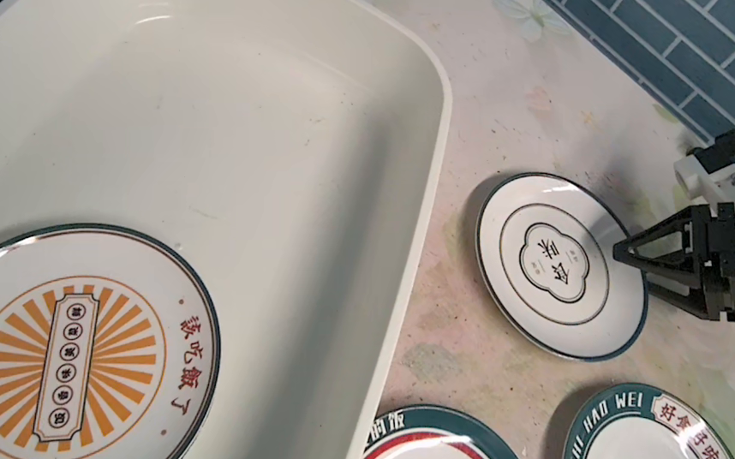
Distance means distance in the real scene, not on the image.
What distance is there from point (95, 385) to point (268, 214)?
169 mm

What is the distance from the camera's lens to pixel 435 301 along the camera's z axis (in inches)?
19.71

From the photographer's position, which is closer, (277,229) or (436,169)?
(436,169)

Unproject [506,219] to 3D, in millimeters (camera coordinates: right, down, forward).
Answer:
(138, -9, 558)

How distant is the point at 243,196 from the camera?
487 mm

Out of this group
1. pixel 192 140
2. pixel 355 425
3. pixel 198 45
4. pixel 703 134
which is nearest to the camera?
pixel 355 425

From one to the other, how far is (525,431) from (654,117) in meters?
0.429

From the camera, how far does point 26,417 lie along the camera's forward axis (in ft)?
1.203

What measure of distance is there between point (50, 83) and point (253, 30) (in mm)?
172

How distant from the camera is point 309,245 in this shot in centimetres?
48.7

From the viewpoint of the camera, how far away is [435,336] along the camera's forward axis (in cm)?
48.7

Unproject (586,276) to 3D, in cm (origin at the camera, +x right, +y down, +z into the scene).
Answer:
(21.5, 4.2, 55.5)

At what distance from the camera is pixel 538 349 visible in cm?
50.7

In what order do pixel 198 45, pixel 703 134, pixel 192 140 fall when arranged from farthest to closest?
pixel 703 134 > pixel 198 45 > pixel 192 140

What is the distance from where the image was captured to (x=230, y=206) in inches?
18.90

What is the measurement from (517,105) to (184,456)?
46.3 centimetres

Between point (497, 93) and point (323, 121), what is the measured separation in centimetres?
21.8

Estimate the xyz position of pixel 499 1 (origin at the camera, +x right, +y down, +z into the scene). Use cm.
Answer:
(17.3, -27.5, 71.4)

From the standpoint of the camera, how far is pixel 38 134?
0.458m

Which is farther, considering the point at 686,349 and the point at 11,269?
the point at 686,349

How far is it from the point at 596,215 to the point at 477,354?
0.212 meters

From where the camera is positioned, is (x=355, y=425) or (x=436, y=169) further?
(x=436, y=169)

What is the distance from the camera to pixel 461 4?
69.0 cm
